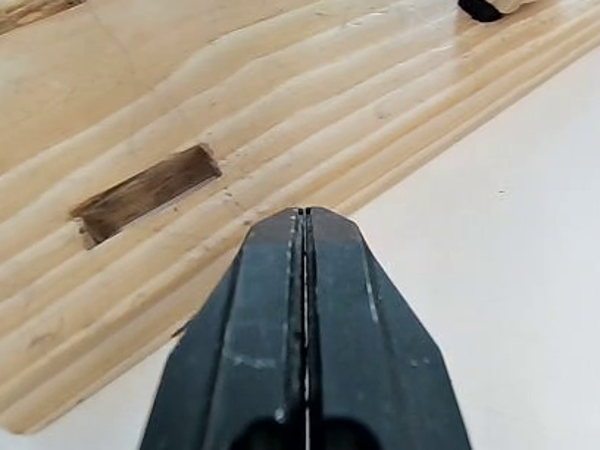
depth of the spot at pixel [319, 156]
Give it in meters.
Close to 0.121 m.
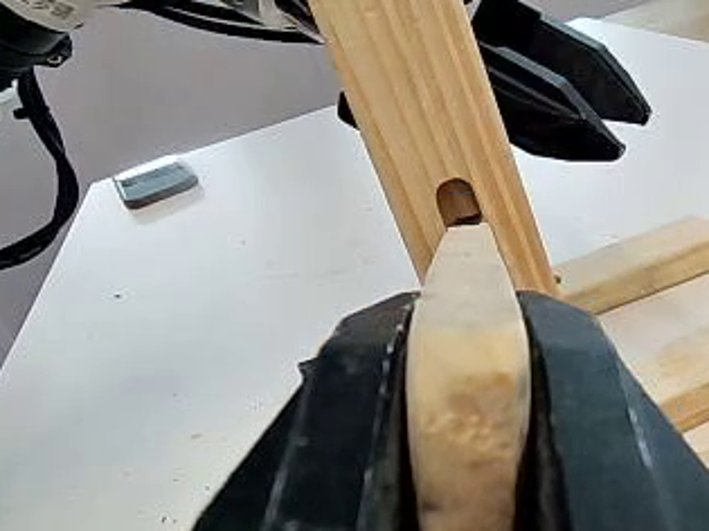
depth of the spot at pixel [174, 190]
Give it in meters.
Close to 0.809 m.
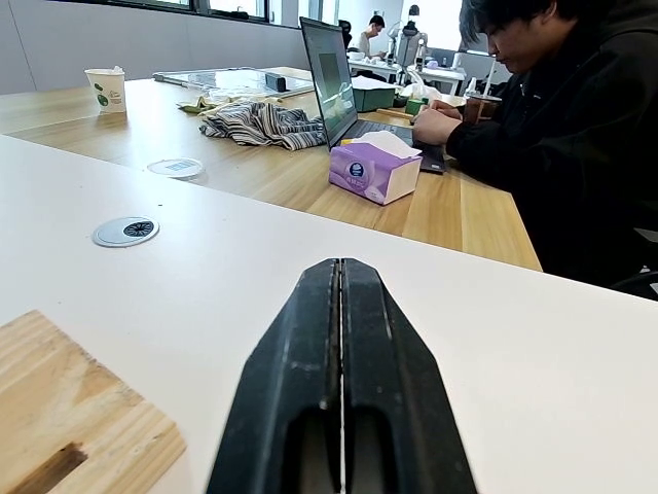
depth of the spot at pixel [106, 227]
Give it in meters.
Close to 0.332 m.
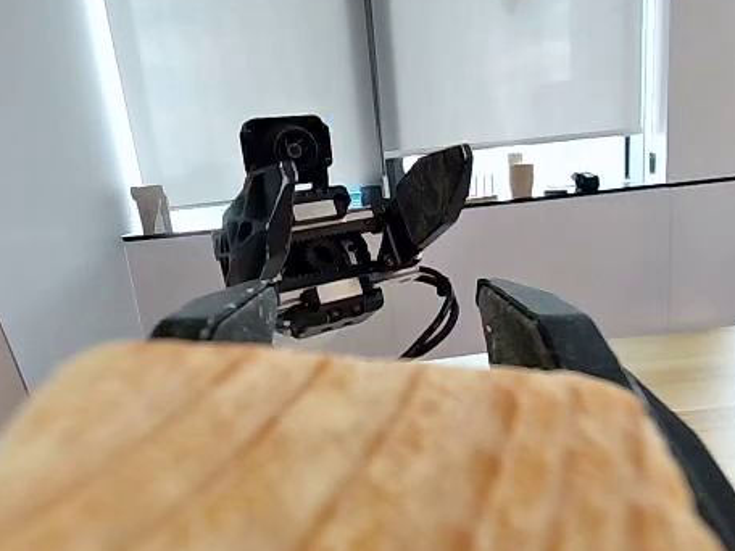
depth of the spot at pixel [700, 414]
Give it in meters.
Close to 0.762 m.
